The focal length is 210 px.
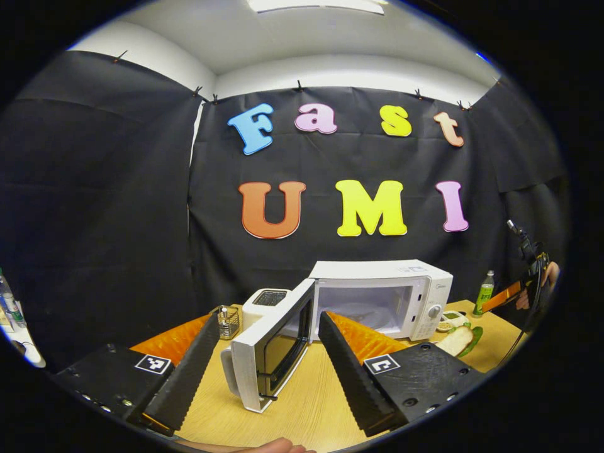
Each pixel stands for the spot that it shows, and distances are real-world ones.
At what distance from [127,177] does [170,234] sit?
13.68 inches

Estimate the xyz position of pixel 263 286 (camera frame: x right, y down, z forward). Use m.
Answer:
(-0.168, 0.306, 0.851)

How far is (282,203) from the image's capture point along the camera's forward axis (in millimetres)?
898

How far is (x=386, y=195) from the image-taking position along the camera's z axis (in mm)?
882

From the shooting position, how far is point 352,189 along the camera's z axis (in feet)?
2.952

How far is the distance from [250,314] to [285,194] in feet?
2.073

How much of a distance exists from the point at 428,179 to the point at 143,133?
1373mm

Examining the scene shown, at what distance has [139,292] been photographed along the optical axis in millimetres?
574

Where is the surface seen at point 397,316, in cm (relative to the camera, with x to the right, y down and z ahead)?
(30.7, 30.9, 52.0)

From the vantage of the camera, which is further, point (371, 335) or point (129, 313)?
point (129, 313)

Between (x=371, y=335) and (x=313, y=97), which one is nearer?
(x=371, y=335)

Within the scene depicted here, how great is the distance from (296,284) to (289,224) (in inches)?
11.98

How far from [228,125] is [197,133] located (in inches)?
7.05

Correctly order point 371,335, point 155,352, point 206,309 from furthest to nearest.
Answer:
point 206,309 > point 371,335 > point 155,352

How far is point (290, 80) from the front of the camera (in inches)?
38.57

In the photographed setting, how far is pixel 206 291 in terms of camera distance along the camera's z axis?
85.8 cm

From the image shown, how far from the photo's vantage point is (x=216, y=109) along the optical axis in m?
0.950

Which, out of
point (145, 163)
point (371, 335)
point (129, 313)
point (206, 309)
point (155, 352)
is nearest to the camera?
point (155, 352)

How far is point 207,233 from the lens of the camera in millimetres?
855

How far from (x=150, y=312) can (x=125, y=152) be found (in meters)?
0.782

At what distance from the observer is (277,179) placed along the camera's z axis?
0.918m

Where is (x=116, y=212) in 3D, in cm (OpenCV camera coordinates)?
(-69.0, -6.4, 51.7)

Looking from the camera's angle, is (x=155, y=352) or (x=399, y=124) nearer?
(x=155, y=352)
